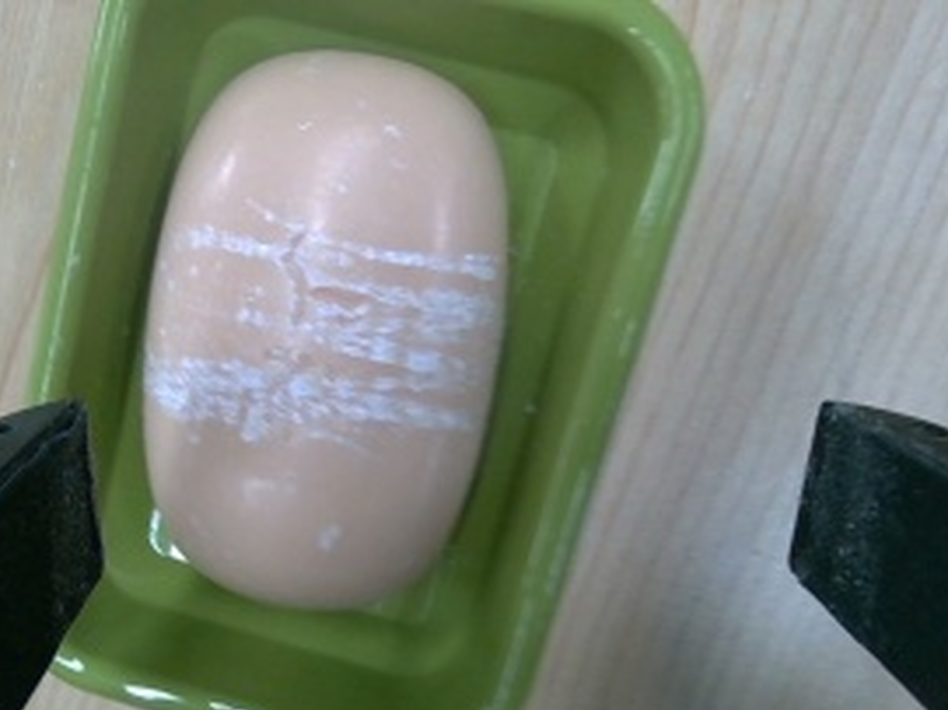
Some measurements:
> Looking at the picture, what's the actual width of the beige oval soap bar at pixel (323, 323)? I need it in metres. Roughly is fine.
0.06 m
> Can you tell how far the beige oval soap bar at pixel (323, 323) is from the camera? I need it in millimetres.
116 mm
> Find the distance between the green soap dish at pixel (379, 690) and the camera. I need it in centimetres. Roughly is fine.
14 cm
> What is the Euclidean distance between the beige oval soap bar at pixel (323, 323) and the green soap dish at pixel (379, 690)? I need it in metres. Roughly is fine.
0.07 m
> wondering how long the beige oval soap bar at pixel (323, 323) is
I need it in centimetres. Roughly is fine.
9 cm
